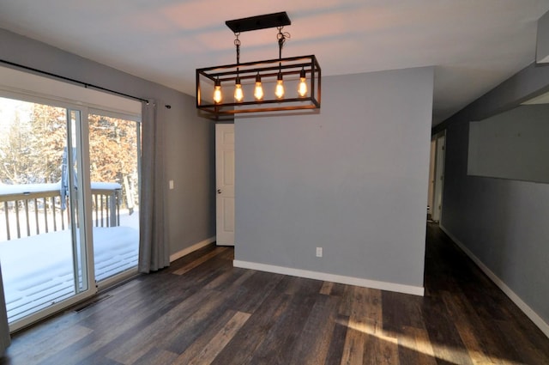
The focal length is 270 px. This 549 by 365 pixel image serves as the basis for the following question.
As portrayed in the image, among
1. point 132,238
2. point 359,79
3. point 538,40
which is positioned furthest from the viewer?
point 132,238

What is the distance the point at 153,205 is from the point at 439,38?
142 inches

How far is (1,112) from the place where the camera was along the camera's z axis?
2.32 meters

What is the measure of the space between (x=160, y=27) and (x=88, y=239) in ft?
7.62

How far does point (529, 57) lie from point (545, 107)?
959 mm

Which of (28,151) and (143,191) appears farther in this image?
(143,191)

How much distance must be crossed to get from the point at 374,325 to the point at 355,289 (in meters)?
0.71

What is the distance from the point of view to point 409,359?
2096 millimetres

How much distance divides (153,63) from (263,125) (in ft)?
4.84

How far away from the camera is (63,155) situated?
278cm

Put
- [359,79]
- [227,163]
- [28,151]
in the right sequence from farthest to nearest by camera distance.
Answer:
[227,163]
[359,79]
[28,151]

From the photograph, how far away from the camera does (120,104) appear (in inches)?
126

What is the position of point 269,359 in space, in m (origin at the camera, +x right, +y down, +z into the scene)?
(-0.04, 1.35, 2.09)

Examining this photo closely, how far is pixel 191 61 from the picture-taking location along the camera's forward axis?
290 cm

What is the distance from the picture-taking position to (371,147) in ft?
10.6

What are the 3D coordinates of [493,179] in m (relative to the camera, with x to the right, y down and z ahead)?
(2.92, -0.05, 3.63)

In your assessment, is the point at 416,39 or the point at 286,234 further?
the point at 286,234

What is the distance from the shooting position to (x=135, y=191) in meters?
3.70

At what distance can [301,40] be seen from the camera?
2.38 metres

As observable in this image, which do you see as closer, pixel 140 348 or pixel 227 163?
pixel 140 348

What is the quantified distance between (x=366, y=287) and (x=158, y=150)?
317cm

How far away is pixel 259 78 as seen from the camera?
6.13 ft

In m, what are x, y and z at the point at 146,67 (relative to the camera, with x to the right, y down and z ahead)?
(-1.46, -1.31, 3.10)
